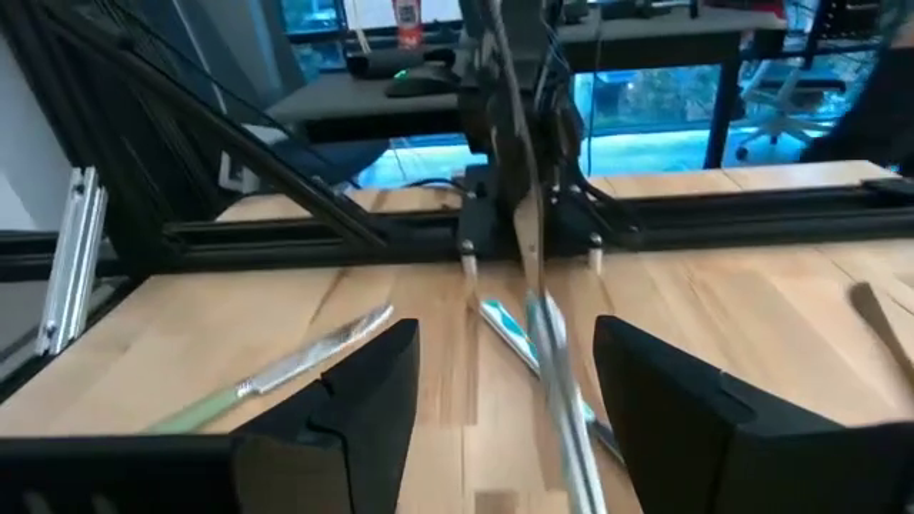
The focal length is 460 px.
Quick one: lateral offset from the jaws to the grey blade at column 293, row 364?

5.0 inches left

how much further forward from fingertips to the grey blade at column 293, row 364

around 6.8 inches

